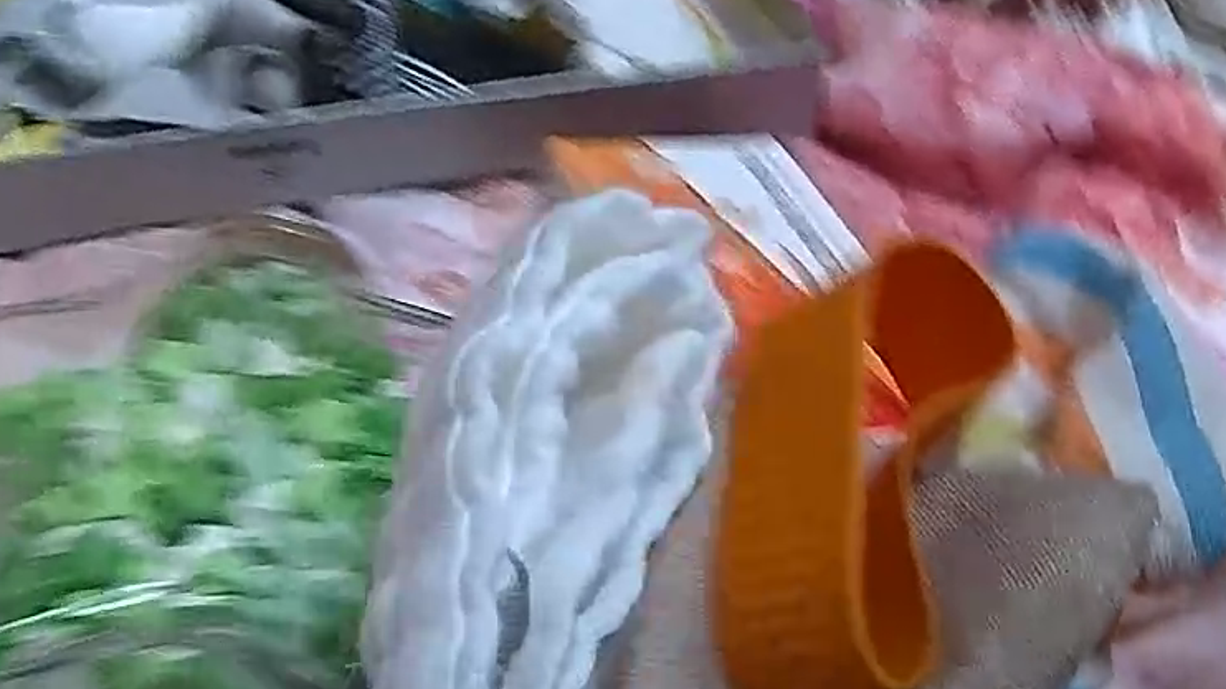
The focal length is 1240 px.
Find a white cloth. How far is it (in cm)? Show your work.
Location: (542, 460)
Edge pixels: (377, 554), (608, 638)
Size in pixels = √((608 − 377)² + (638 − 554)²) = 246 px
Actual size ≈ 2.5 cm
Depth = focal length × actual size ÷ size in pixels = 1240 × 2.5 ÷ 246 = 12.6 cm
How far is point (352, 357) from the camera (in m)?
0.284
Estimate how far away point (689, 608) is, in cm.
23.6
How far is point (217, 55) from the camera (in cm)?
40.6
